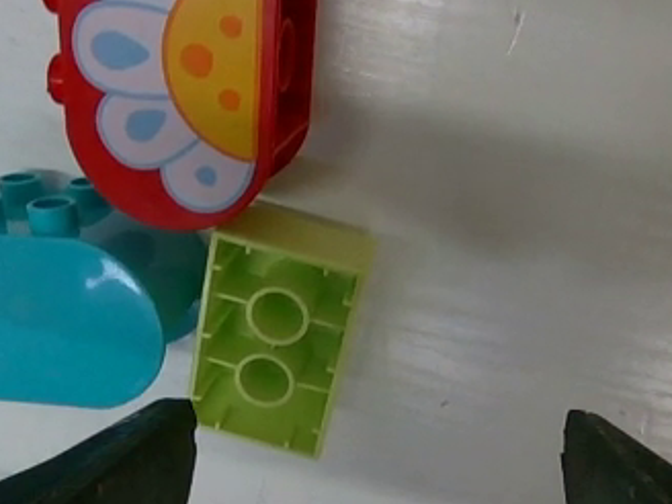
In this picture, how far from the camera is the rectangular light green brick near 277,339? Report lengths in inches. 6.7
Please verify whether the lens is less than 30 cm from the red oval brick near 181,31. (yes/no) Yes
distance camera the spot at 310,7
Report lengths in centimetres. 16.4
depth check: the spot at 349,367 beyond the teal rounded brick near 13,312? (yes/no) Yes
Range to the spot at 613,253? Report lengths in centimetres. 17.2
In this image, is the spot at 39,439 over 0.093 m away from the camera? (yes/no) Yes
